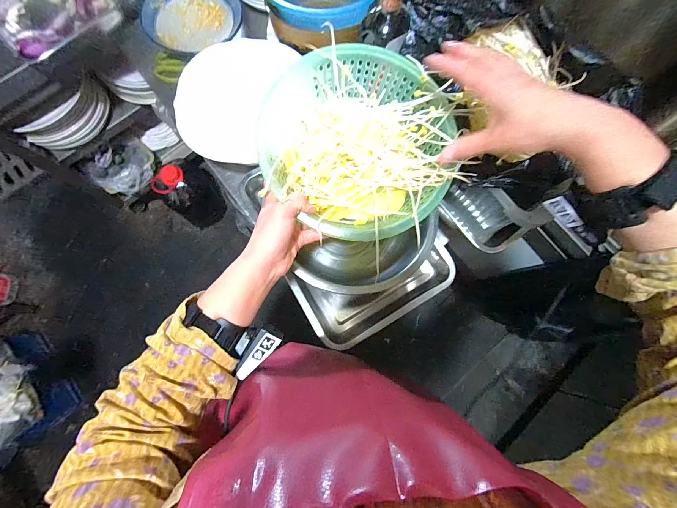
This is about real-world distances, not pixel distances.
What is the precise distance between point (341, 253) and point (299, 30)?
52.8 centimetres

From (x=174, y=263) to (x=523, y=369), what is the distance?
5.752 feet

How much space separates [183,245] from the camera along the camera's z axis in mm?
1525

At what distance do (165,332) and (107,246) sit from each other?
4.777ft

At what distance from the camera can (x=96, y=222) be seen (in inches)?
53.60

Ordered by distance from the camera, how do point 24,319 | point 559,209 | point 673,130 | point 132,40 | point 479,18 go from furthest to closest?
point 24,319, point 132,40, point 673,130, point 479,18, point 559,209

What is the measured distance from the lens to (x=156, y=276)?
1502 mm

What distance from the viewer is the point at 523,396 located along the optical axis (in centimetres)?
131.7

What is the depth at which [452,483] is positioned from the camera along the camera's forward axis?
18.0 centimetres

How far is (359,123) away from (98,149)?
1.25m

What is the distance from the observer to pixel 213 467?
0.664ft

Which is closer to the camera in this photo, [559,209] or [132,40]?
[559,209]

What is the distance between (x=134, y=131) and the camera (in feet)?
3.98

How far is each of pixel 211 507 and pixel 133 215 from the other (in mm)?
1565

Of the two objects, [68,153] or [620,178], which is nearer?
[620,178]

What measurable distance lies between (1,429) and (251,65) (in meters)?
1.53

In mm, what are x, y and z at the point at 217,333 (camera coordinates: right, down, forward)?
(-128, 85, 312)

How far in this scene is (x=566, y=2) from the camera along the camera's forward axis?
0.47m

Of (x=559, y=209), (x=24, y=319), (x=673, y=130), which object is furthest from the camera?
(x=24, y=319)

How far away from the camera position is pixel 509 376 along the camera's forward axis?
1.35 meters

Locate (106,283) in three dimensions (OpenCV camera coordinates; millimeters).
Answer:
(-1109, 142, 1407)

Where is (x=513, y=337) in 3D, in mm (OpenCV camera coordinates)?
(800, 383, 1350)

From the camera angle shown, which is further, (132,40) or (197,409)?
(132,40)
